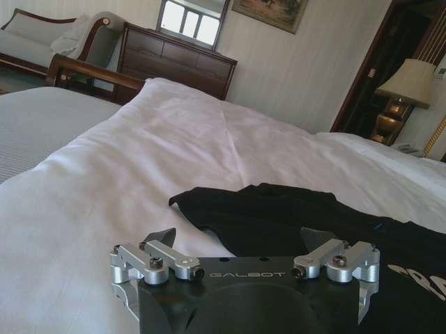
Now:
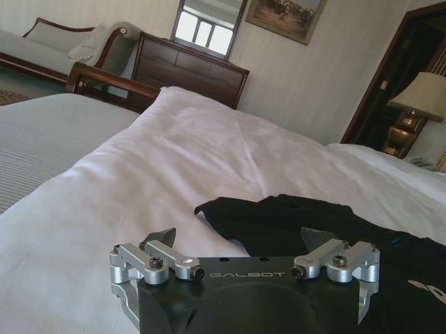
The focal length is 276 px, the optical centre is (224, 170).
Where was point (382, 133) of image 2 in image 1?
[371, 121]
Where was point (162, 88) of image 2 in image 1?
[146, 80]
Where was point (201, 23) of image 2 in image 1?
[188, 13]
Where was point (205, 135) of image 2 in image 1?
[188, 126]
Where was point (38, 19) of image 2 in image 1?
[16, 10]
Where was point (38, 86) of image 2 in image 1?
[20, 80]
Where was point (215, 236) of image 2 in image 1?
[190, 227]
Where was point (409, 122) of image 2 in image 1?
[396, 109]
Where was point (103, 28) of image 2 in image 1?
[85, 18]
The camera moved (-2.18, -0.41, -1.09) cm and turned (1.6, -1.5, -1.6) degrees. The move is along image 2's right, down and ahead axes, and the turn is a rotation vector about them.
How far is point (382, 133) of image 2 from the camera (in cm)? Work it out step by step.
Match in image 1: (371, 121)
Lens distortion: small
With the camera's turn undone = (371, 121) rotated by (-1.6, 1.5, 1.6) degrees = (381, 133)
Shift in x = 381 − 382 = -1 px, too small to triangulate
Estimated depth ≈ 343.6 cm
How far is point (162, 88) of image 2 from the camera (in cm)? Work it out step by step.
Match in image 1: (146, 80)
Lens distortion: small
With the camera's turn undone = (146, 80) rotated by (-1.6, 1.5, 1.6) degrees = (157, 87)
Shift in x = 157 − 162 = -5 px, too small to triangulate
Estimated depth ≈ 153.8 cm
